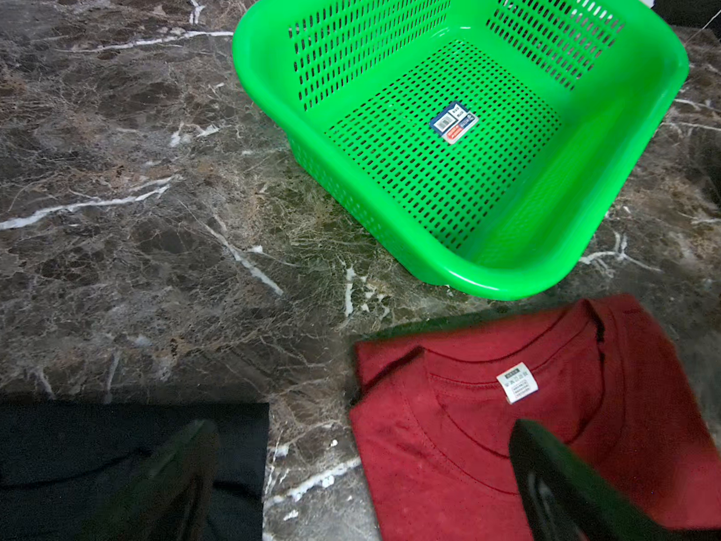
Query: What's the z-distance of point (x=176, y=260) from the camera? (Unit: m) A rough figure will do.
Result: It's 0.24 m away.
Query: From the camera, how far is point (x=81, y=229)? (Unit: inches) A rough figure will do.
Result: I'd estimate 9 in.
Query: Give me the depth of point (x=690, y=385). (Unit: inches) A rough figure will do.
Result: Approximately 10 in.
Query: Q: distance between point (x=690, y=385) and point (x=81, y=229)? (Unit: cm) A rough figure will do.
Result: roughly 50 cm
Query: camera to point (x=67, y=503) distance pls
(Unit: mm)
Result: Roughly 170 mm from the viewpoint.
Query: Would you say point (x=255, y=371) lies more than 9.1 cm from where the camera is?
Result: Yes.
